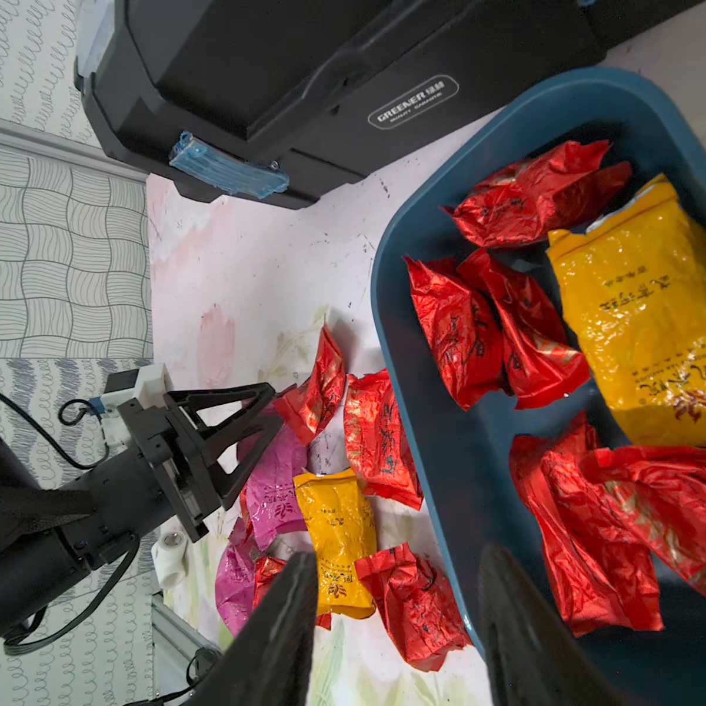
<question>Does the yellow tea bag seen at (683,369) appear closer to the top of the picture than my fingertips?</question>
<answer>Yes.</answer>
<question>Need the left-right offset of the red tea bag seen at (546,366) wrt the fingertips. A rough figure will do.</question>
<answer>Roughly 0.08 metres right for the red tea bag seen at (546,366).</answer>
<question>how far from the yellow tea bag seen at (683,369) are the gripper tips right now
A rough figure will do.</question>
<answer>0.15 metres in a straight line.</answer>
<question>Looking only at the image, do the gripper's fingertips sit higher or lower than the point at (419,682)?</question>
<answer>In the image, the gripper's fingertips appear higher than the point at (419,682).</answer>
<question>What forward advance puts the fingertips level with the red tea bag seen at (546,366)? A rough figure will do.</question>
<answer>Estimated 0.12 metres.</answer>
